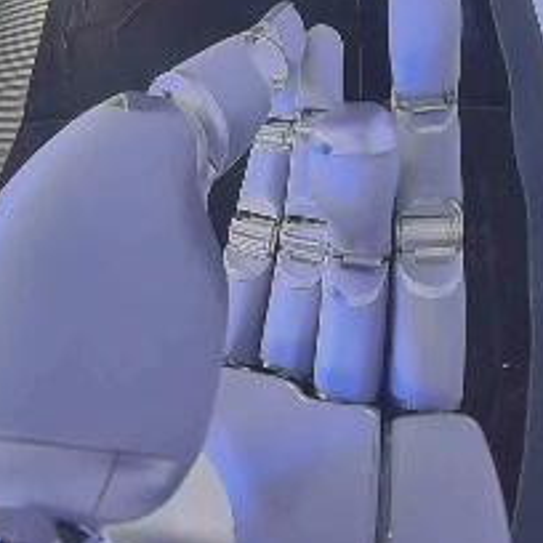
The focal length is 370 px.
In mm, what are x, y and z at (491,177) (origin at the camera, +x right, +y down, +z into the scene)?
(427, -119, 637)

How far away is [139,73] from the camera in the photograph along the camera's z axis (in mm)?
786

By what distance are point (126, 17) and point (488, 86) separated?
901 millimetres

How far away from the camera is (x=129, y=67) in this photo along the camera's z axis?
0.795 m

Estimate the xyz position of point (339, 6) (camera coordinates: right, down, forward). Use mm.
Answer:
(167, -447, 699)

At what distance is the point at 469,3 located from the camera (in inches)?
25.55

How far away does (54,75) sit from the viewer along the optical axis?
85.2 centimetres

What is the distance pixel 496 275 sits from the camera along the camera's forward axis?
627 millimetres

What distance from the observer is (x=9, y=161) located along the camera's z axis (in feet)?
2.840

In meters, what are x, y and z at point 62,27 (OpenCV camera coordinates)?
(-0.634, -0.586, 0.869)

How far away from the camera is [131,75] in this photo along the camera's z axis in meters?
0.791

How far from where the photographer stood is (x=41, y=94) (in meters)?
0.858

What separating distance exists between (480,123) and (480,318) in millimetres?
291

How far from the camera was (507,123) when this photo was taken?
24.84 inches

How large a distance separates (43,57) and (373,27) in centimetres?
95.6
